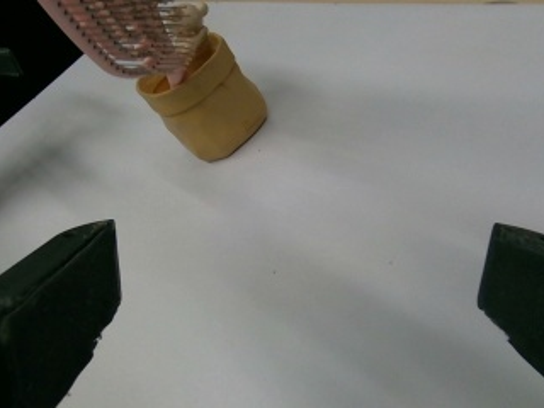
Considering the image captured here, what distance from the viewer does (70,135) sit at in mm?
451

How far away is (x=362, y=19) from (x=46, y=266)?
0.37 meters

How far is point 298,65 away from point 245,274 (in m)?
0.22

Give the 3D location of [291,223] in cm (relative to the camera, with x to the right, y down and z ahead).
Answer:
(1.3, 1.3, 25.1)

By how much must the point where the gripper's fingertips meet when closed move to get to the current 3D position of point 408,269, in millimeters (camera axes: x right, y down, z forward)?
(69, 29, 92)

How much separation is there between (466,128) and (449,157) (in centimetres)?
2.6

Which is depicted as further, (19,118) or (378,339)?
(19,118)

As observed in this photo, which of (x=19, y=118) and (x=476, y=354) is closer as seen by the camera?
(x=476, y=354)

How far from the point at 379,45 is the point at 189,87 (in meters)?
0.18

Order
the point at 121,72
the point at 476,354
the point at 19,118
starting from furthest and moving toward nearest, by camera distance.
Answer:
the point at 19,118 → the point at 121,72 → the point at 476,354

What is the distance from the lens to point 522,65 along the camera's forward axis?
0.844ft

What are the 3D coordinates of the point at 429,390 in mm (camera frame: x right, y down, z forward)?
(72, 85, 170)

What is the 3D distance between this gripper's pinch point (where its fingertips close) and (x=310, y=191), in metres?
0.15

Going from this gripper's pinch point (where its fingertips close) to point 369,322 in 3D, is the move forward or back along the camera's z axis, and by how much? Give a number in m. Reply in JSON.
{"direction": "forward", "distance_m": 0.084}

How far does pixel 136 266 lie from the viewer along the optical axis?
0.28 meters

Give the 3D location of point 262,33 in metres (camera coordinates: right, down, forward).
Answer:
(-0.011, -0.194, 0.417)

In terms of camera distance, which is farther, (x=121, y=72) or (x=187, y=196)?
(x=187, y=196)

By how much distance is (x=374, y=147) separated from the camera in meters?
0.26

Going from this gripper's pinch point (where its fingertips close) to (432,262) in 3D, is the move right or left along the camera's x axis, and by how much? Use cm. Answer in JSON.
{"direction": "right", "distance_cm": 8.1}

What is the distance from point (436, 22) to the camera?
31.7 centimetres

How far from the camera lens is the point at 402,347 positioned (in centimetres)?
18.4

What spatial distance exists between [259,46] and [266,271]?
271 millimetres

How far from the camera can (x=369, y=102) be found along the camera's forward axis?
291mm

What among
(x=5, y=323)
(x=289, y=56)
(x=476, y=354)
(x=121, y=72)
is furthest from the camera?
(x=289, y=56)

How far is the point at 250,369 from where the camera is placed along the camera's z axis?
8.07 inches

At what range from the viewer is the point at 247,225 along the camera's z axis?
0.27 metres

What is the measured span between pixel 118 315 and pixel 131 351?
0.03m
